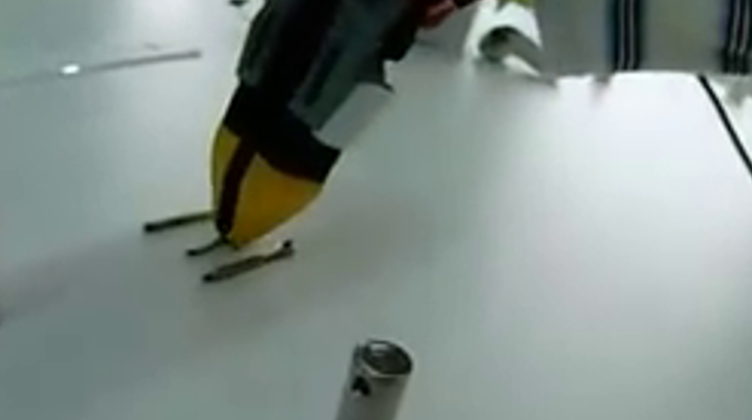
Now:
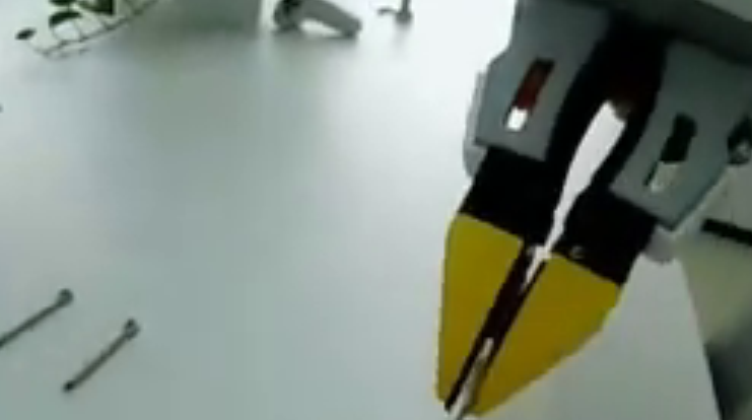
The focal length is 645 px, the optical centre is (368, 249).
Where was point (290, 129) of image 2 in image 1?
[480, 137]
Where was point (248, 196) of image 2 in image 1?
[428, 178]
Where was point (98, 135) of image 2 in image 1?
hidden
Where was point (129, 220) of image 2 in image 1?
hidden
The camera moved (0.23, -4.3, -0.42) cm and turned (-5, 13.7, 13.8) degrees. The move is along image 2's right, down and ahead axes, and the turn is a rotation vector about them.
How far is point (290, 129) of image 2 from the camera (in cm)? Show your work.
Same point in image 1: (480, 137)
Lens distortion: small
Without the rotation = (480, 137) rotated by (5, -13.7, -13.8) degrees = (290, 74)
Parallax in y = 74 - 129 = -55 px
Pixels from centre = 74 - 249 = -175 px
Depth = (focal length × move down - pixels from centre × move ahead) / parallax = (645 × (-4.3) - (-175) × (-0.42)) / (-55) = (-2773.5 - 73.5) / (-55) = -2847 / (-55) = 51.8 cm
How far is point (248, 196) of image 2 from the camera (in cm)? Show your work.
Same point in image 1: (428, 178)
Lens distortion: small
Without the rotation = (428, 178) rotated by (5, -13.7, -13.8) degrees = (248, 126)
Parallax in y = 126 - 196 = -70 px
Pixels from centre = 126 - 249 = -123 px
Depth = (focal length × move down - pixels from centre × move ahead) / parallax = (645 × (-4.3) - (-123) × (-0.42)) / (-70) = (-2773.5 - 51.66) / (-70) = -2825.16 / (-70) = 40.4 cm
